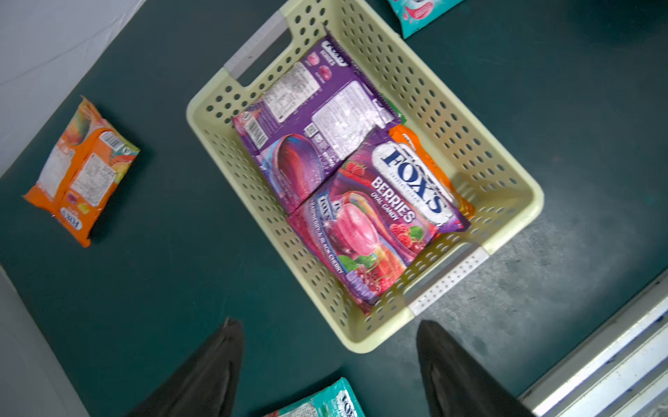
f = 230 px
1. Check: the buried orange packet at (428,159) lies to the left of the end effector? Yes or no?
No.
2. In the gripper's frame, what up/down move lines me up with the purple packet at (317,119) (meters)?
The up/down move of the end effector in its own frame that lines it up with the purple packet at (317,119) is 0.048 meters up.
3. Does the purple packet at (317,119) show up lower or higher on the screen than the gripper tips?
In the photo, the purple packet at (317,119) appears higher than the gripper tips.
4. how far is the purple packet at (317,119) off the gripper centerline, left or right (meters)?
0.014 meters left, more or less.
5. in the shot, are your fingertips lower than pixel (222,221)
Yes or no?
Yes.
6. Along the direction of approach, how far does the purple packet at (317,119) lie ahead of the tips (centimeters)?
20.6 centimeters.
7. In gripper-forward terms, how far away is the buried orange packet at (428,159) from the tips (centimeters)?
The buried orange packet at (428,159) is 20.0 centimeters ahead.
